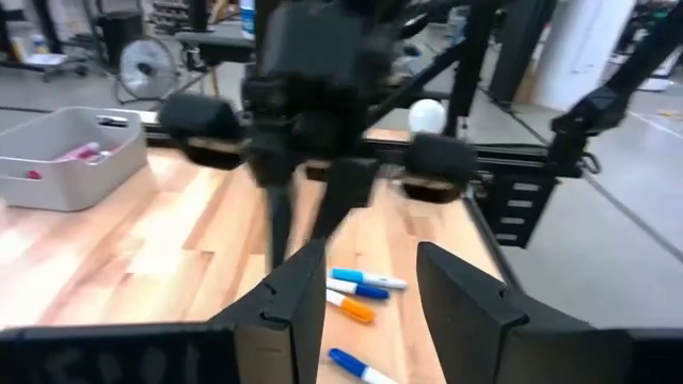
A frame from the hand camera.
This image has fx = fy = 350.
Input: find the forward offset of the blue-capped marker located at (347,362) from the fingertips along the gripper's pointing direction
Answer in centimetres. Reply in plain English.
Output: To be level with the blue-capped marker located at (347,362), the gripper must still advance 14.4 cm.
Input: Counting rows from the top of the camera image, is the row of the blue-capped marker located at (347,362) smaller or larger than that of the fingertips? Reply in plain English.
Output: The row number is larger for the blue-capped marker located at (347,362).
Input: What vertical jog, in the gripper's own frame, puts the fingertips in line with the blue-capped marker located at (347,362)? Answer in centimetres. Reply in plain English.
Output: In the gripper frame, the vertical correction needed to align with the blue-capped marker located at (347,362) is 19.2 cm down.
